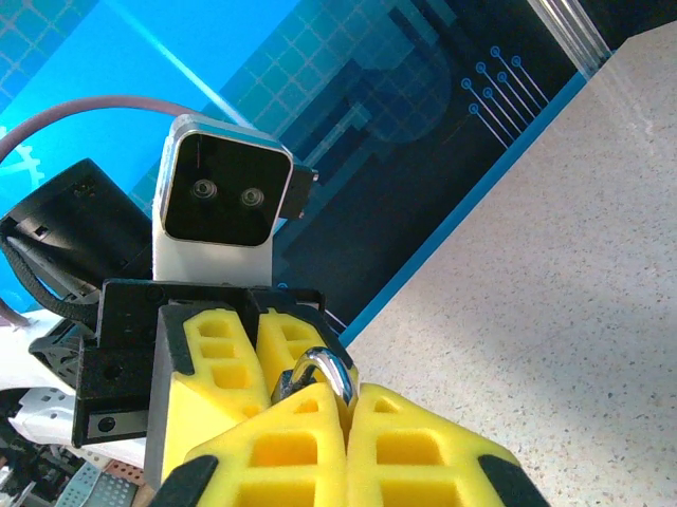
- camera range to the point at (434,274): 60.9 cm
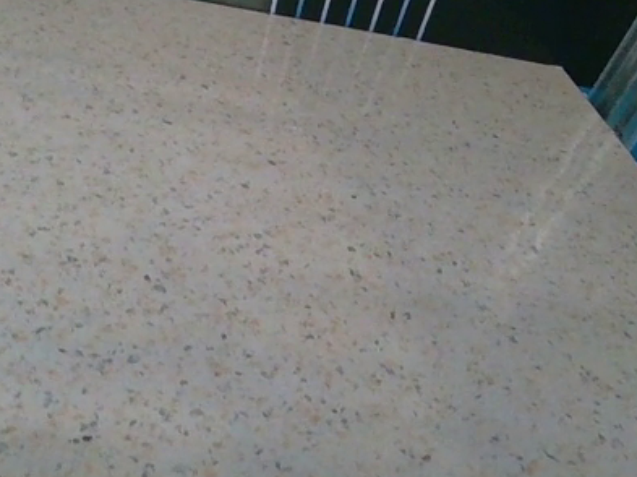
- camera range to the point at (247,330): 23.6 cm
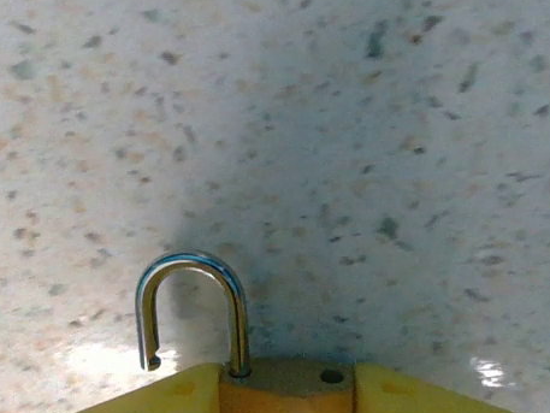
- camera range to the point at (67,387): 10.3 cm
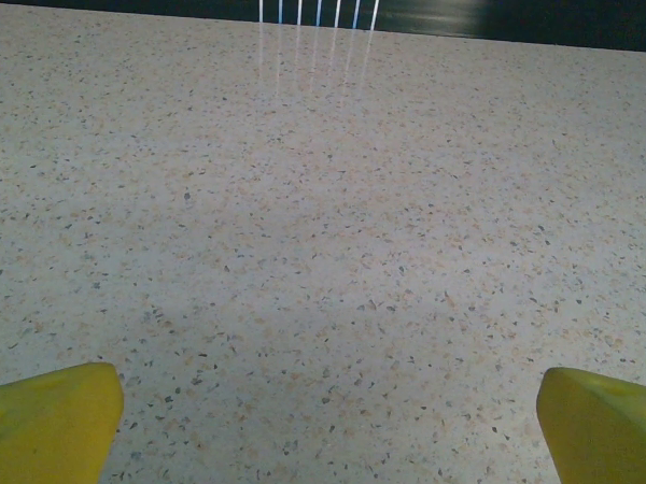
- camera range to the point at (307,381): 17.7 cm
